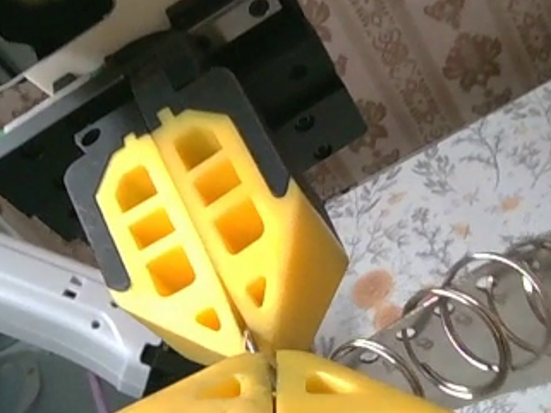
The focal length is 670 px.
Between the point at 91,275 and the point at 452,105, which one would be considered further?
the point at 452,105

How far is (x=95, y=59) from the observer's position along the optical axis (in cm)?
19.2

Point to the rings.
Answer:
[517, 305]

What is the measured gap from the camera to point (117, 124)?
172 mm

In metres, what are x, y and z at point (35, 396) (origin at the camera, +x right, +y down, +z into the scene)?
(-0.256, 0.200, 0.731)

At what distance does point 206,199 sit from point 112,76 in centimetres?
4.7

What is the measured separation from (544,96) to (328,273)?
560 millimetres

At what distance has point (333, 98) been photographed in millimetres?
204

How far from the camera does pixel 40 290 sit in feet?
1.42

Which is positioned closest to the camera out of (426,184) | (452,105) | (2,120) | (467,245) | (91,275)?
(91,275)

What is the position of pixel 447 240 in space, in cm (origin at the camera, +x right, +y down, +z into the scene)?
(14.7, 2.8, 58.5)

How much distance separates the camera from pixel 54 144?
0.18m

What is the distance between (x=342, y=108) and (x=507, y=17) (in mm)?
565

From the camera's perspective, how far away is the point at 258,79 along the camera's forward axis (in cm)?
19.5

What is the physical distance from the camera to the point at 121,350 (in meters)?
0.43

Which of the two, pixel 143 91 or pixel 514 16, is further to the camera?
pixel 514 16

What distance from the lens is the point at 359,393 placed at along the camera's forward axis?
0.08m

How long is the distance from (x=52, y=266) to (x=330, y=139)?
29.6 cm
